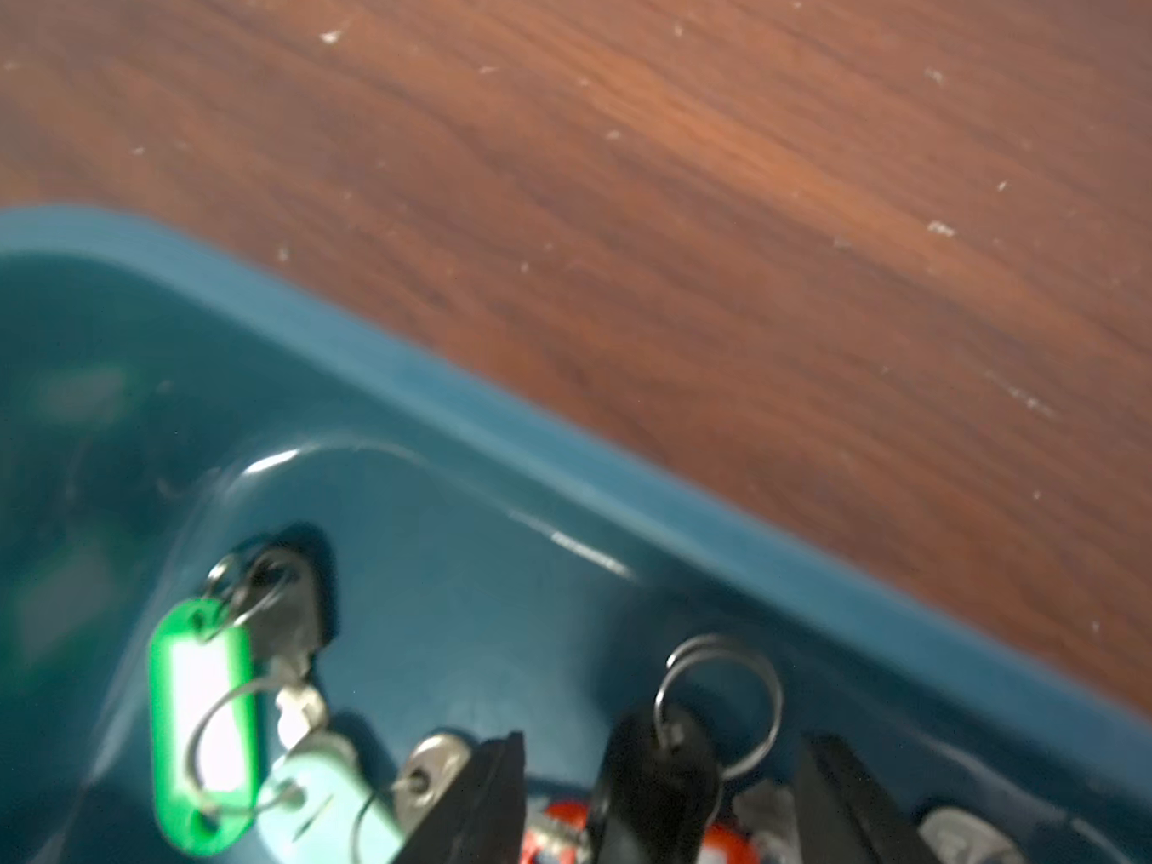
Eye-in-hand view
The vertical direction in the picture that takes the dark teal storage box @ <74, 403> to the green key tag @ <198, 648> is down.
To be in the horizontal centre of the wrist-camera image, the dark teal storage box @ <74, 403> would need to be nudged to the right.
